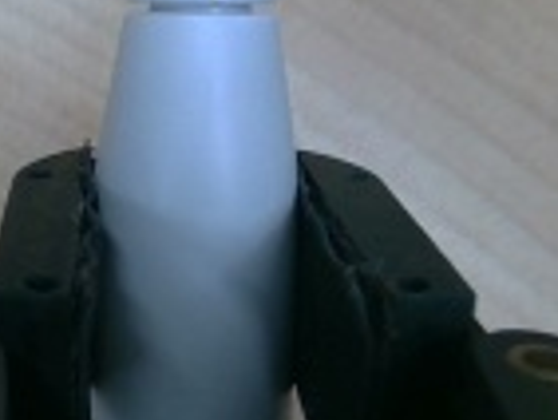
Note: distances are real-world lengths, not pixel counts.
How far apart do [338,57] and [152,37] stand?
0.079 metres

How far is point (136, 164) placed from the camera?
8.9 cm

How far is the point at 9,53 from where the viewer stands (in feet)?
0.487

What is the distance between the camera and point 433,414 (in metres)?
0.080

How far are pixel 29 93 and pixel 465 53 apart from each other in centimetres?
8.1

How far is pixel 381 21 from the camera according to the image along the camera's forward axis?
0.540 ft

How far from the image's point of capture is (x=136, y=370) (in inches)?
3.62

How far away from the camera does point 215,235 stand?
0.090 m

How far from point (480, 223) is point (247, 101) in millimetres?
91

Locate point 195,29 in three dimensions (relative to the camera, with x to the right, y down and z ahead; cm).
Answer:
(-0.9, -1.8, 8.7)

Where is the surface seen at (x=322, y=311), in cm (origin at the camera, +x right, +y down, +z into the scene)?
(0.4, 1.0, 8.9)

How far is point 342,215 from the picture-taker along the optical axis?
9.0 centimetres

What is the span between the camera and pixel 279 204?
0.094 m

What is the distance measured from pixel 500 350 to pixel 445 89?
98 mm

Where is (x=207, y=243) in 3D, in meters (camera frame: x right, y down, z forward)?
(-0.008, 0.003, 0.090)

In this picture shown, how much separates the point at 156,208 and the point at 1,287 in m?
0.021

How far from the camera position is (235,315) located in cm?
9.2
